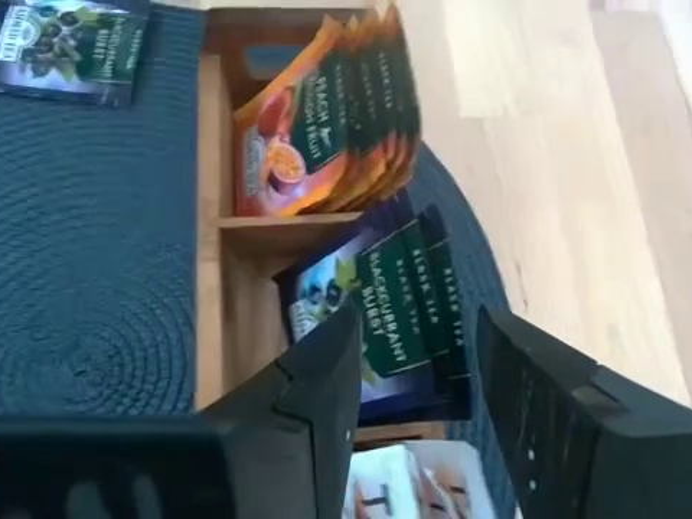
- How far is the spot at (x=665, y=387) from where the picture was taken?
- Somewhere near 210mm.
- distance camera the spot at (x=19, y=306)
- Approximately 202mm.
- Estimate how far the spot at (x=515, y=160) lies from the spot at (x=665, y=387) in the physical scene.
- approx 132mm
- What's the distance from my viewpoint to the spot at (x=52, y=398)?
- It's about 192mm away.
